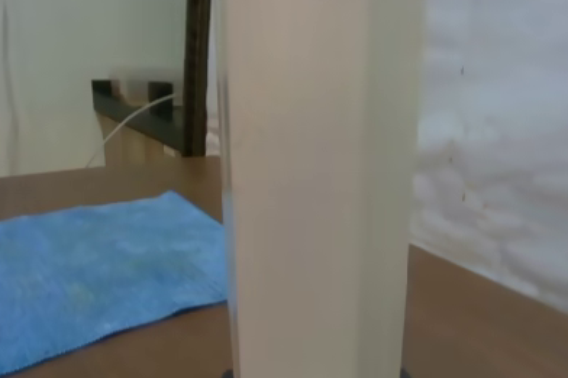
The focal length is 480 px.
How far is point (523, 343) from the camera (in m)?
0.42
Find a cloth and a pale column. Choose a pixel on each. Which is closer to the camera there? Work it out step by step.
Cloth: pixel (39, 283), depth ≈ 44.8 cm
Pale column: pixel (319, 38), depth ≈ 5.5 cm
Comparison: 5.5 < 44.8
Answer: pale column
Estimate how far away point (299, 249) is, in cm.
6.1
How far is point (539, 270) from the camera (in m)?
0.49
